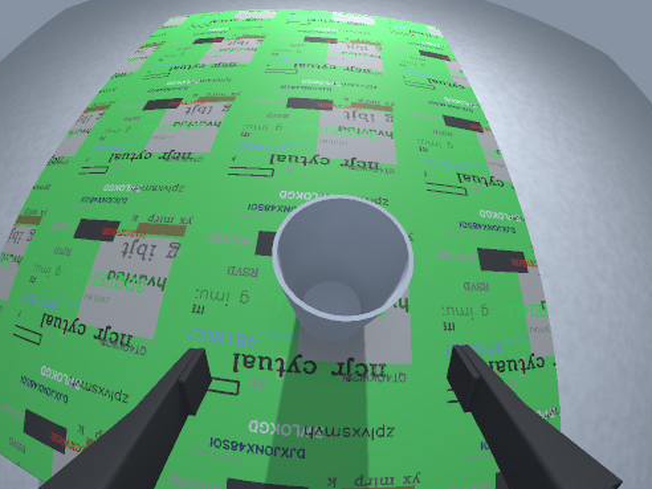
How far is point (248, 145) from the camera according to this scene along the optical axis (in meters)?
0.391

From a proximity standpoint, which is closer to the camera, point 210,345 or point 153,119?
point 210,345

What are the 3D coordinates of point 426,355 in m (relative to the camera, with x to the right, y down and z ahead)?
(0.092, 0.102, 0.273)

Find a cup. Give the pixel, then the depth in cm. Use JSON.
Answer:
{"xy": [341, 264], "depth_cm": 27.7}

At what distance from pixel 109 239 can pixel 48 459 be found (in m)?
0.258

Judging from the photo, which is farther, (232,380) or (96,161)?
(96,161)

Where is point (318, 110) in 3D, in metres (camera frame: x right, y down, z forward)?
(-0.011, -0.192, 0.434)

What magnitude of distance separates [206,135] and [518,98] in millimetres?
2104

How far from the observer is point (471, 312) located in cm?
29.6

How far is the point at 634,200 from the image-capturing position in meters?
1.359

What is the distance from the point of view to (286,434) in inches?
9.19

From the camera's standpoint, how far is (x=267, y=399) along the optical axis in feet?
0.810

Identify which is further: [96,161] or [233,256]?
[96,161]

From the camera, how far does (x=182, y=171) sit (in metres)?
0.365

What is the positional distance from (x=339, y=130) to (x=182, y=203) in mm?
225

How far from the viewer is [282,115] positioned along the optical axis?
1.392 feet

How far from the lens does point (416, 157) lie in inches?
15.70

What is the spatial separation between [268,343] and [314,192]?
0.174 metres
